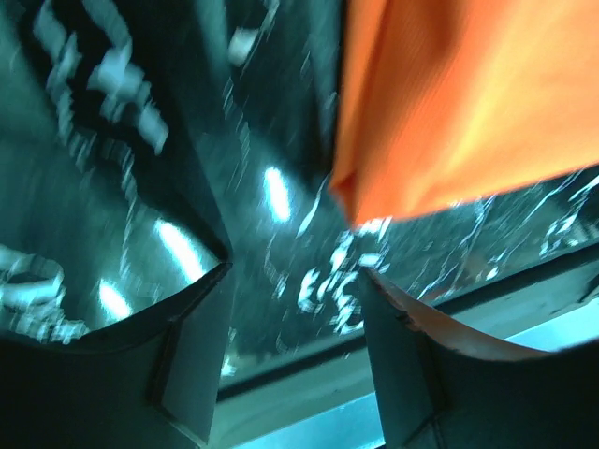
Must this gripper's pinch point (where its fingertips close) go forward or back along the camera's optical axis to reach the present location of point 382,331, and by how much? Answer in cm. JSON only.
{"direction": "back", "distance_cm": 3.8}

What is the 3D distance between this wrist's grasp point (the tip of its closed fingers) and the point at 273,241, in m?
0.017

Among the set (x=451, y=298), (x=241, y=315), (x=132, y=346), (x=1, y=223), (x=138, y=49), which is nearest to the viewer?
(x=132, y=346)

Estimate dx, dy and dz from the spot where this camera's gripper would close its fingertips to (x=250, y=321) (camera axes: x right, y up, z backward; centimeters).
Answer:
(-2.5, -3.1, -4.6)

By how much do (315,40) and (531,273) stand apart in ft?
0.913

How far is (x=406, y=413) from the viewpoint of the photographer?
8.6cm

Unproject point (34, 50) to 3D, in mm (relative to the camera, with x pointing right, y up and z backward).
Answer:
(-59, 39, -80)

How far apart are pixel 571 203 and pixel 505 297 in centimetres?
11.0

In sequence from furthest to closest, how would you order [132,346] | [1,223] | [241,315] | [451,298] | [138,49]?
[451,298] → [241,315] → [1,223] → [138,49] → [132,346]

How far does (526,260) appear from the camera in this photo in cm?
26.3

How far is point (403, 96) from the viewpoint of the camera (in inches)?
3.98

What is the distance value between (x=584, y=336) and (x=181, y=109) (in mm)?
679

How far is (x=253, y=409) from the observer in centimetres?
29.4

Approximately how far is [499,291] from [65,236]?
11.74 inches

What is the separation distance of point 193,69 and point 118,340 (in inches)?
2.66

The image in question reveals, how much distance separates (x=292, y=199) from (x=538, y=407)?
0.347 feet

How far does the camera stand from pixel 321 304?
207 millimetres

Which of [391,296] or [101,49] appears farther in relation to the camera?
[391,296]

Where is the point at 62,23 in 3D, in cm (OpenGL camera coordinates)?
(-5.1, 4.4, -7.8)

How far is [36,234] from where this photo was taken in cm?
11.3

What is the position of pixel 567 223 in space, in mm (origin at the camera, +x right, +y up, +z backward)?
(177, 3, -239)

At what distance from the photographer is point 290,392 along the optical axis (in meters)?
0.294

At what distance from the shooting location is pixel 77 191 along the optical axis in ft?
0.352

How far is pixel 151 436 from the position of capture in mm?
73

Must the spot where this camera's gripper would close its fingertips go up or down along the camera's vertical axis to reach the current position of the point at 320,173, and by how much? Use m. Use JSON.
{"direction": "up", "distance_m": 0.039}

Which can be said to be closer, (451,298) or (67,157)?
(67,157)

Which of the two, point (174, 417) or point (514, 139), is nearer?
point (174, 417)
